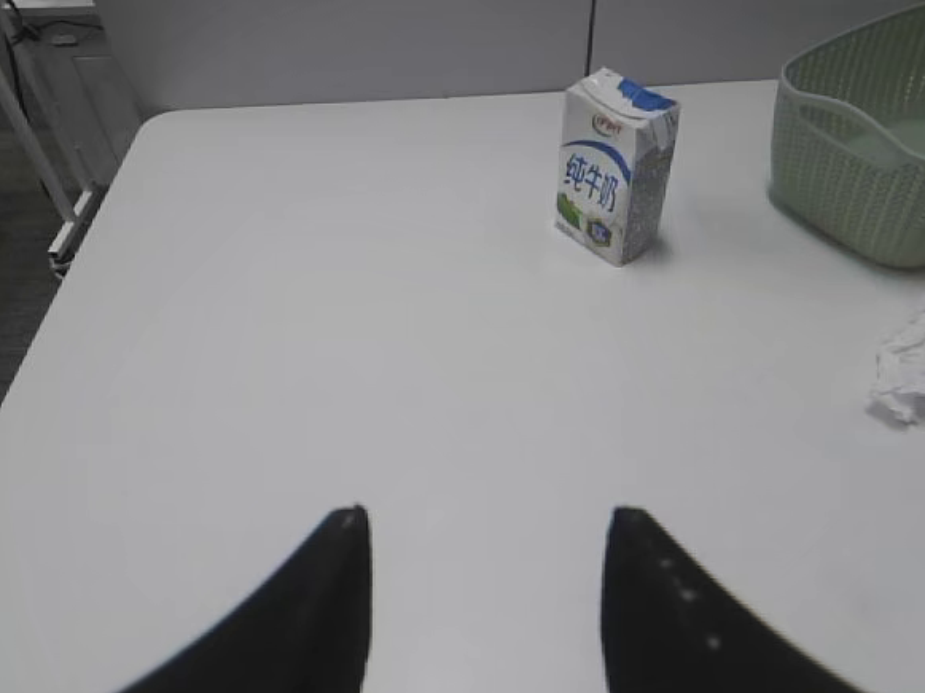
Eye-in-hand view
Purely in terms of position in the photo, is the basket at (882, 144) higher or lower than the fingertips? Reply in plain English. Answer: The basket at (882, 144) is higher in the photo.
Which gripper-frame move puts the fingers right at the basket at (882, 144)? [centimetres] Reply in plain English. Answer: To get to the basket at (882, 144): 23.0 centimeters right, 3.0 centimeters up and 36.6 centimeters forward.
